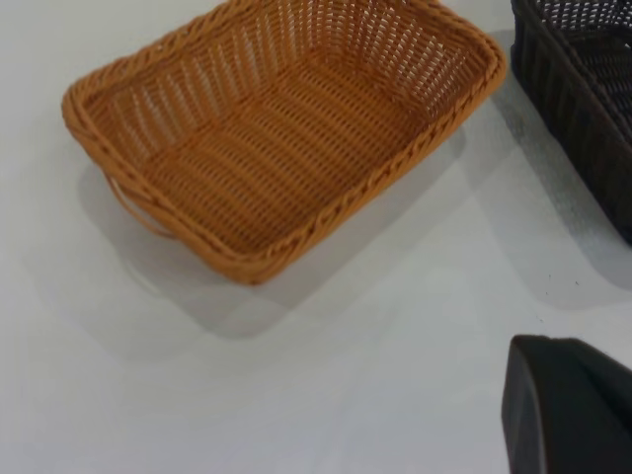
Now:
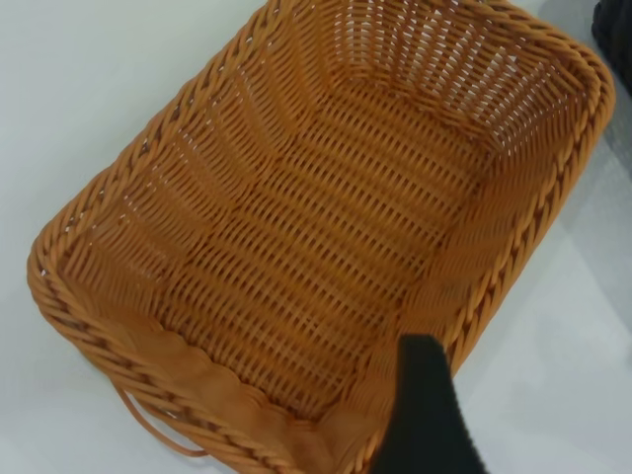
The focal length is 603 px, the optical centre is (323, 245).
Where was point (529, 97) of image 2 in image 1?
[451, 77]
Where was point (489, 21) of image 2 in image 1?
[426, 15]
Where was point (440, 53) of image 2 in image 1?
[392, 42]
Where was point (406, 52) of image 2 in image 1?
[368, 40]
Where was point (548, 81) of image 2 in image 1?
[464, 63]
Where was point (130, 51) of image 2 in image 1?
[164, 12]
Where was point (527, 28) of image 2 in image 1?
[451, 20]
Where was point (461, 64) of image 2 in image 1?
[406, 50]
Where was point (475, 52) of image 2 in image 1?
[415, 41]
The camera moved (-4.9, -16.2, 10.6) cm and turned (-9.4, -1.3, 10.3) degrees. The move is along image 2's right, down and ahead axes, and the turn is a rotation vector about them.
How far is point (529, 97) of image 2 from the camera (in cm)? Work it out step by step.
In image 1: (451, 77)
Lens distortion: small
With the camera's turn undone = (451, 77) rotated by (9.4, 1.3, -10.3) degrees = (431, -60)
Shift in y = -60 - 97 = -157 px
Pixels from centre = -60 - 245 = -305 px
Depth = (focal length · move down - pixels from centre · move ahead) / shift = (603 · (-16.2) - (-305) · 10.6) / (-157) = (-9768.6 - (-3233)) / (-157) = -6535.6 / (-157) = 41.6 cm
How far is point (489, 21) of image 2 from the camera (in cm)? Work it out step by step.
In image 1: (426, 15)
Lens distortion: small
With the camera's turn undone = (426, 15) rotated by (9.4, 1.3, -10.3) degrees = (393, -126)
Shift in y = -126 - 21 = -147 px
Pixels from centre = -126 - 245 = -371 px
Depth = (focal length · move down - pixels from centre · move ahead) / shift = (603 · (-16.2) - (-371) · 10.6) / (-147) = (-9768.6 - (-3932.6)) / (-147) = -5836 / (-147) = 39.7 cm
